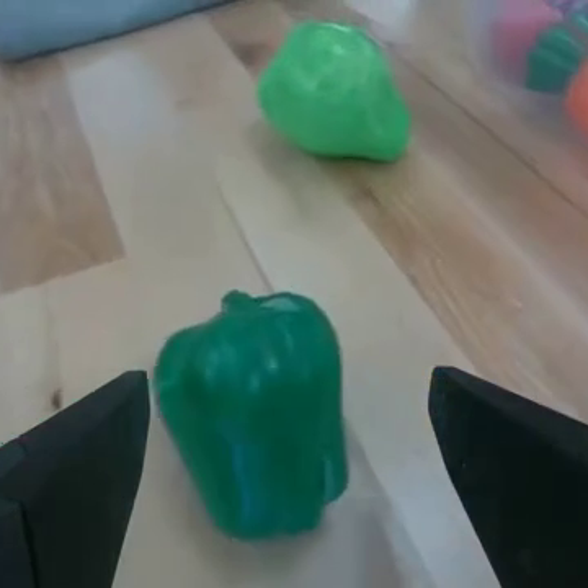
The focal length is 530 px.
How far must the end effector travel sideways and vertically to aim directly at the dark green toy at (247, 369)? A rough figure will do.

Left 1cm / up 0cm

